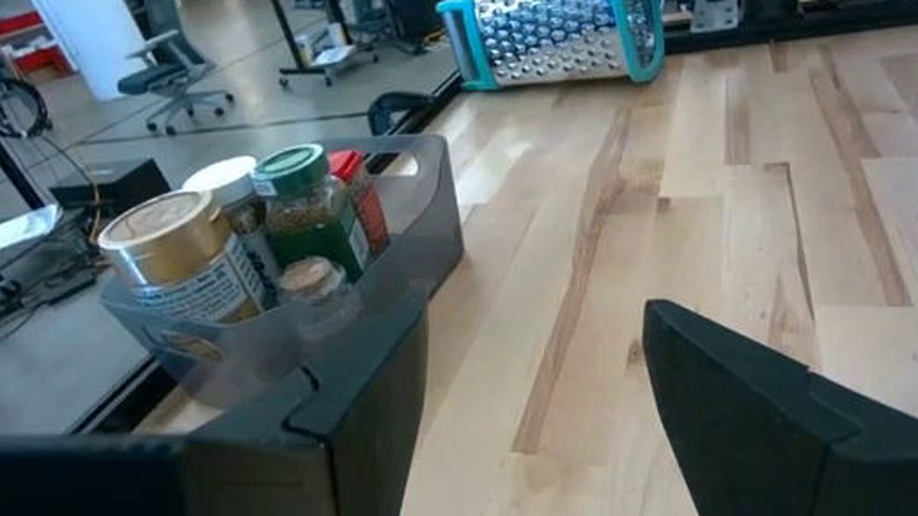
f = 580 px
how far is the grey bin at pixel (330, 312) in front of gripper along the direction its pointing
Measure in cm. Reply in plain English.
Roughly 16.2 cm.
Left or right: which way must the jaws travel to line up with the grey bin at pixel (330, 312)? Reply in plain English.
Pretty sure it's left.
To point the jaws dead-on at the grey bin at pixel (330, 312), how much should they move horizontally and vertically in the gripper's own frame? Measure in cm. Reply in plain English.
Move 9.0 cm left and 8.9 cm down.
